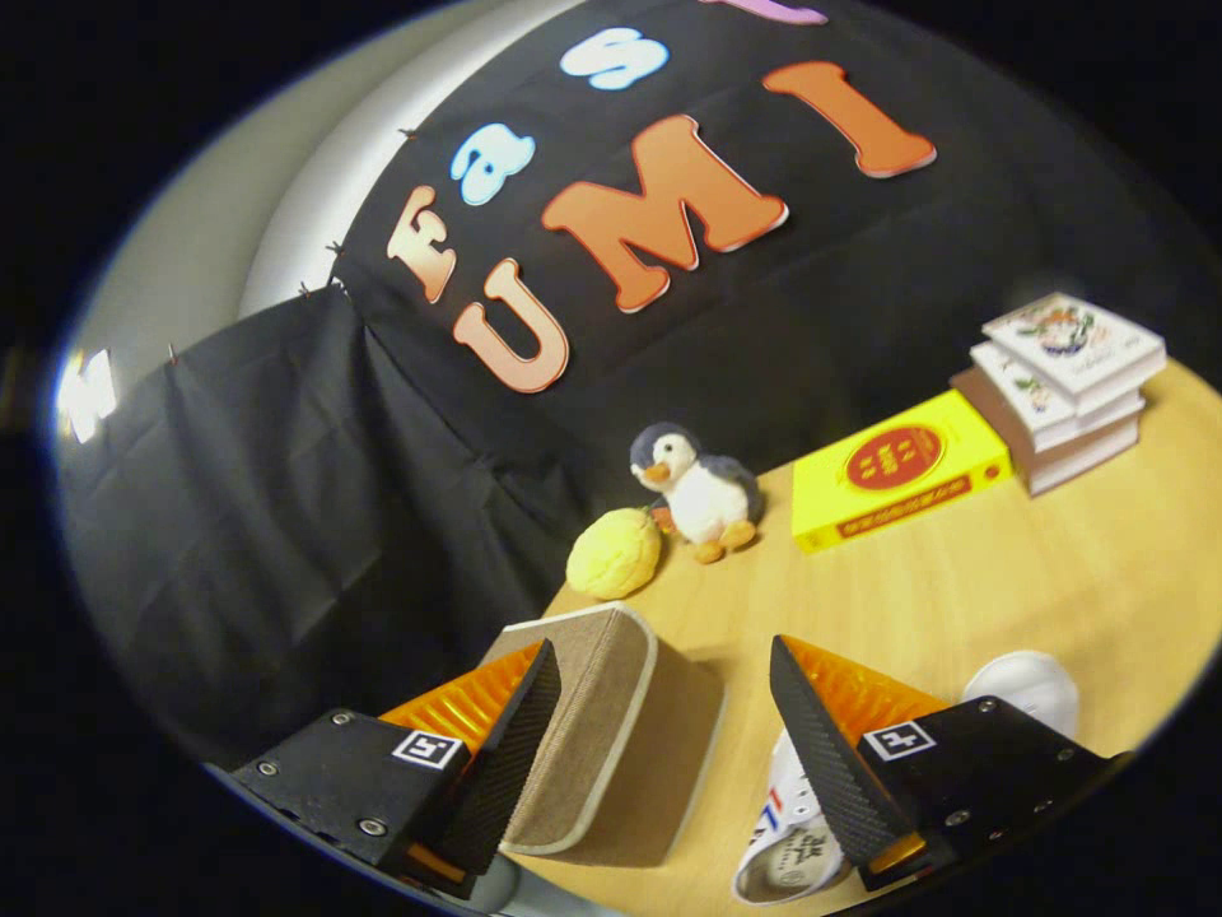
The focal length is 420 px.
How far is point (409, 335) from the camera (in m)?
0.940
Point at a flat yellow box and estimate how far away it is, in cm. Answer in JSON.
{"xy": [895, 484], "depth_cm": 41.7}
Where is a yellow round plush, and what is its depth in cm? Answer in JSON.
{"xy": [614, 554], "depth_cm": 62.1}
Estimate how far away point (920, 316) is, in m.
0.542
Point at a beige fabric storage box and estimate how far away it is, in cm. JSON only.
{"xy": [596, 726], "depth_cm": 24.6}
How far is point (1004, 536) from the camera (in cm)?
29.4
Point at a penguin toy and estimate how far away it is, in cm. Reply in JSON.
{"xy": [698, 490], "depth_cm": 57.9}
